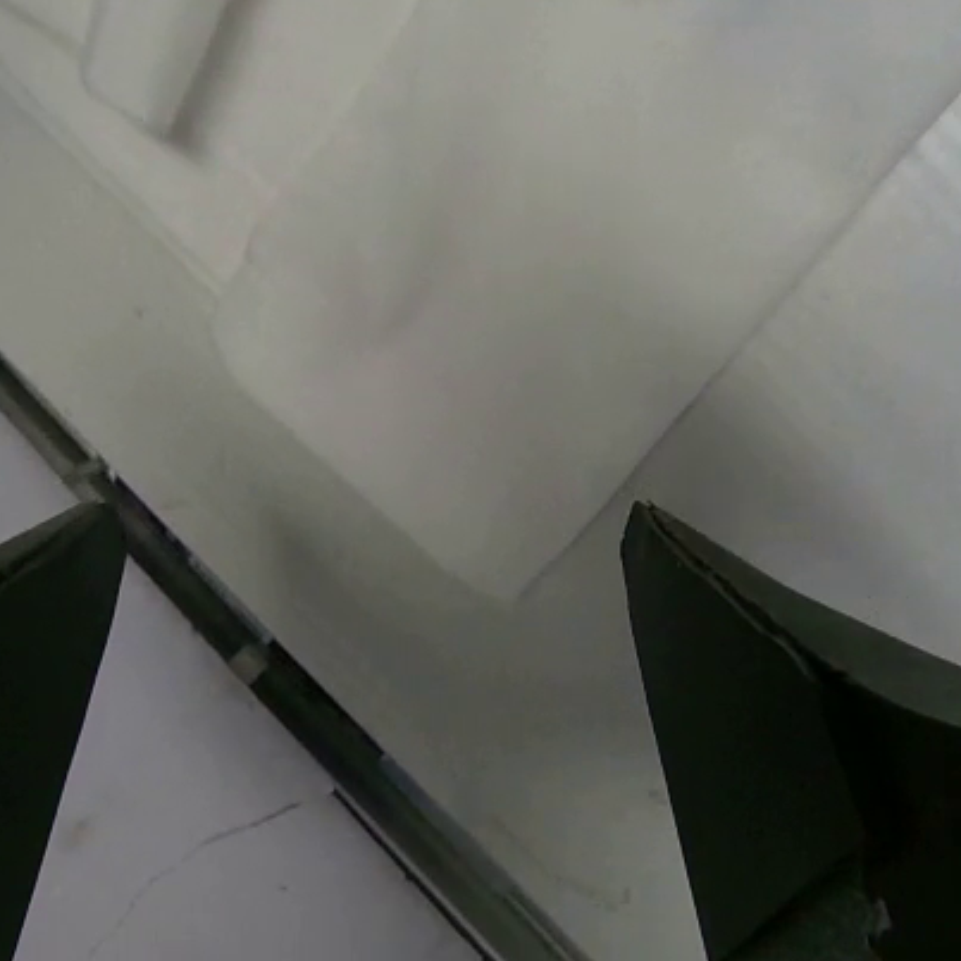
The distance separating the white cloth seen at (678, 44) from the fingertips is 10 cm.
